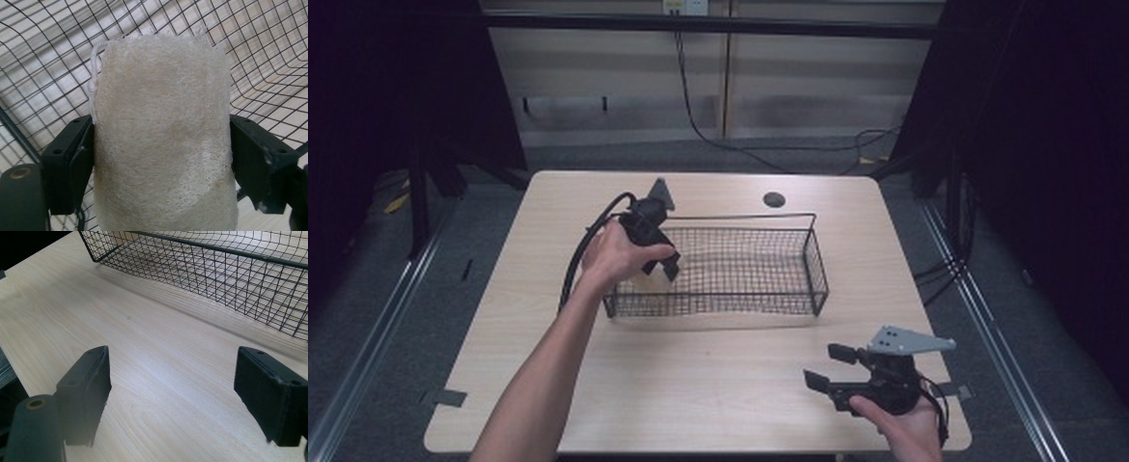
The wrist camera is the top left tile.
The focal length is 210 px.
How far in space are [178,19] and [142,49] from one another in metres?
0.11

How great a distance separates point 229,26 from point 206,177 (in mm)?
150

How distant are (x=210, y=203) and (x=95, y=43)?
13.4 centimetres

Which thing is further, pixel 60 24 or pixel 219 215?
pixel 60 24

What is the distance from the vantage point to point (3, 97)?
5.75 inches

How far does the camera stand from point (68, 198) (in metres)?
0.07

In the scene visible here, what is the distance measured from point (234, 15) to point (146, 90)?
0.483ft

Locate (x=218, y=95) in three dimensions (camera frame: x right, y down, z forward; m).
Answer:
(0.025, -0.008, 0.084)

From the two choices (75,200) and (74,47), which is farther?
(74,47)

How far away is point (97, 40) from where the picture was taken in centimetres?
15.7

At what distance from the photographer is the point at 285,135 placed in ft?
0.71

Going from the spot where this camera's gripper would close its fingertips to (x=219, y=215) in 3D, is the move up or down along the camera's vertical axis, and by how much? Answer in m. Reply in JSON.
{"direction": "down", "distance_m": 0.031}

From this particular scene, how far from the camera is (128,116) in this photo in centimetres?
7.9

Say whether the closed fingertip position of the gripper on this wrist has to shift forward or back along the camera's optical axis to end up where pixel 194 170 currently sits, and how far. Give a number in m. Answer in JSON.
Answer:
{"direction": "back", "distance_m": 0.035}

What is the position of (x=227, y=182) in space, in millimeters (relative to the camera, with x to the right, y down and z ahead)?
(29, 27, 85)

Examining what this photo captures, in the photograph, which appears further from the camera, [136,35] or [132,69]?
[136,35]

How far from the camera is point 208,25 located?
0.18 m

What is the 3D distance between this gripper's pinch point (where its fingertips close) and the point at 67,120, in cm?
8.5

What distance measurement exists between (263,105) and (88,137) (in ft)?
0.59

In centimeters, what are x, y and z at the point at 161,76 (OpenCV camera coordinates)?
(0.3, -1.4, 7.8)

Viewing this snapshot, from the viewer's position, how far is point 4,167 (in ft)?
0.51

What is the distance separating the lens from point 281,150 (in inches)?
2.74

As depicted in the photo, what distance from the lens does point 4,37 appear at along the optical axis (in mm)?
140

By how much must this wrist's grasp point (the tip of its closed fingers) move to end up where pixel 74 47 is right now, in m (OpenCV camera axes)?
(-0.062, -0.059, 0.040)

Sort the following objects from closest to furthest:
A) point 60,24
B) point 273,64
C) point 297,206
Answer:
point 297,206 → point 60,24 → point 273,64

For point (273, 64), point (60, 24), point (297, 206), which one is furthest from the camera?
point (273, 64)
